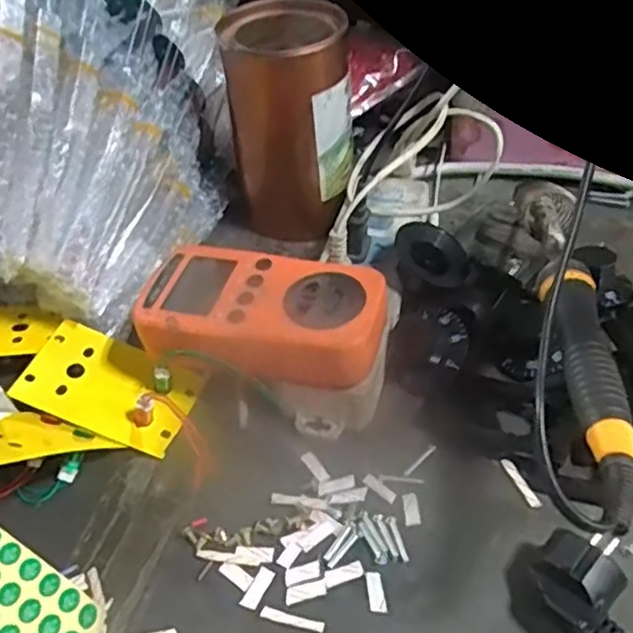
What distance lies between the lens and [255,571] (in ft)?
1.03

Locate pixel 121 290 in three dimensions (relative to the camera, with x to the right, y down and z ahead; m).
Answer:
(-0.122, -0.016, 0.422)

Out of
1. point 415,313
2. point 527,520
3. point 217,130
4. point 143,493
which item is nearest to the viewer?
point 527,520

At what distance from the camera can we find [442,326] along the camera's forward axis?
0.38 metres

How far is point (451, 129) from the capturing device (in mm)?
525

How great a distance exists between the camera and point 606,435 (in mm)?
245

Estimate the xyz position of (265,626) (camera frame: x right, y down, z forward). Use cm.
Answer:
(-2.3, 13.7, 29.7)

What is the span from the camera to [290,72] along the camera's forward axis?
0.42 metres

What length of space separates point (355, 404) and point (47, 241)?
0.19m

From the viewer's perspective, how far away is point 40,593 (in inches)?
11.47

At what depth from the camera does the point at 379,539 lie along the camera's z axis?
1.049 feet

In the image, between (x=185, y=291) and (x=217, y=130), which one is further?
(x=217, y=130)

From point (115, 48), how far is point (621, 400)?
33.6 cm

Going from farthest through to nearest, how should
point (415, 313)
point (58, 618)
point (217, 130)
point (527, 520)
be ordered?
point (217, 130) → point (415, 313) → point (527, 520) → point (58, 618)

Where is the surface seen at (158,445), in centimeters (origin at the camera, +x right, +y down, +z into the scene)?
(-8.8, 7.1, 37.2)

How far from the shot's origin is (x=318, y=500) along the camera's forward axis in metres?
0.34

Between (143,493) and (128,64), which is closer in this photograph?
(143,493)

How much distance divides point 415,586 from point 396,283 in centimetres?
18.0

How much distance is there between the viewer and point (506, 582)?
30.2 cm

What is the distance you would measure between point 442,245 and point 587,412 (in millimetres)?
171

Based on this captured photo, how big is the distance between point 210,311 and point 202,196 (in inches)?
6.54

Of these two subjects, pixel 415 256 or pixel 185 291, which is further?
pixel 415 256

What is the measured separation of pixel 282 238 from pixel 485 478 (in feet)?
0.78
